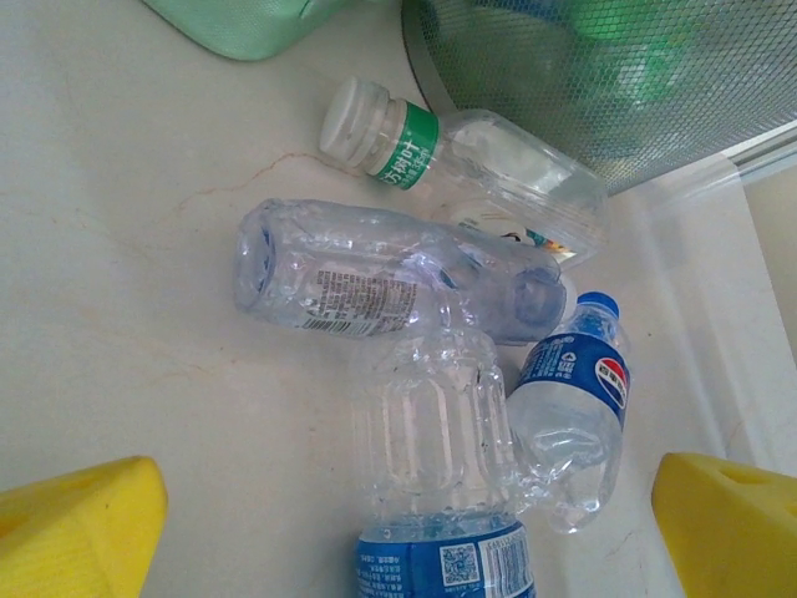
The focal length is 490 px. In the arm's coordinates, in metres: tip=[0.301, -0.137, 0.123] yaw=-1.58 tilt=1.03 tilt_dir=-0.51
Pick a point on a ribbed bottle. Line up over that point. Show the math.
Ribbed bottle: pixel (430, 437)
Going straight down, the gripper lands at: (218, 494)
Gap right in the picture ≈ 0.057 m
Gap up in the picture ≈ 0.019 m
Picture right, in the arm's axes = (cos(yaw), sin(yaw)) = (cos(-1.58), sin(-1.58)) = (-0.009, -1.000)
Picture up, in the arm's axes = (-sin(yaw), cos(yaw)) = (1.000, -0.009)
Move = gap right × picture right + gap up × picture up = 0.057 × (-0.009, -1.000) + 0.019 × (1.000, -0.009) = (0.018, -0.057) m
New position = tip + move = (0.301, -0.137) + (0.018, -0.057) = (0.319, -0.194) m
Length of the move = √(0.018² + (-0.057)²) = 0.060 m
Lined up to begin with (within 0.02 m)? 0.060 ≥ 0.02, so no
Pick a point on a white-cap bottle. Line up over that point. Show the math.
White-cap bottle: pixel (462, 156)
Going straight down, the gripper lands at: (218, 494)
Gap right in the picture ≈ 0.082 m
Gap up in the picture ≈ 0.154 m
Picture right, in the arm's axes = (cos(yaw), sin(yaw)) = (cos(-1.58), sin(-1.58)) = (-0.009, -1.000)
Picture up, in the arm's axes = (-sin(yaw), cos(yaw)) = (1.000, -0.009)
Move = gap right × picture right + gap up × picture up = 0.082 × (-0.009, -1.000) + 0.154 × (1.000, -0.009) = (0.153, -0.083) m
New position = tip + move = (0.301, -0.137) + (0.153, -0.083) = (0.454, -0.220) m
Length of the move = √(0.153² + (-0.083)²) = 0.174 m
Lined up to begin with (within 0.02 m)? 0.174 ≥ 0.02, so no
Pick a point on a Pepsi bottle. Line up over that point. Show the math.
Pepsi bottle: pixel (573, 399)
Going straight down, the gripper lands at: (218, 494)
Gap right in the picture ≈ 0.141 m
Gap up in the picture ≈ 0.041 m
Picture right, in the arm's axes = (cos(yaw), sin(yaw)) = (cos(-1.58), sin(-1.58)) = (-0.009, -1.000)
Picture up, in the arm's axes = (-sin(yaw), cos(yaw)) = (1.000, -0.009)
Move = gap right × picture right + gap up × picture up = 0.141 × (-0.009, -1.000) + 0.041 × (1.000, -0.009) = (0.040, -0.141) m
New position = tip + move = (0.301, -0.137) + (0.040, -0.141) = (0.341, -0.278) m
Length of the move = √(0.040² + (-0.141)²) = 0.147 m
Lined up to begin with (within 0.02 m)? 0.147 ≥ 0.02, so no
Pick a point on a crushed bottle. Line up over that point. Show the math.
Crushed bottle: pixel (350, 279)
Going straight down, the gripper lands at: (218, 494)
Gap right in the picture ≈ 0.021 m
Gap up in the picture ≈ 0.070 m
Picture right, in the arm's axes = (cos(yaw), sin(yaw)) = (cos(-1.58), sin(-1.58)) = (-0.009, -1.000)
Picture up, in the arm's axes = (-sin(yaw), cos(yaw)) = (1.000, -0.009)
Move = gap right × picture right + gap up × picture up = 0.021 × (-0.009, -1.000) + 0.070 × (1.000, -0.009) = (0.070, -0.022) m
New position = tip + move = (0.301, -0.137) + (0.070, -0.022) = (0.371, -0.159) m
Length of the move = √(0.070² + (-0.022)²) = 0.073 m
Lined up to begin with (within 0.02 m)? 0.073 ≥ 0.02, so no
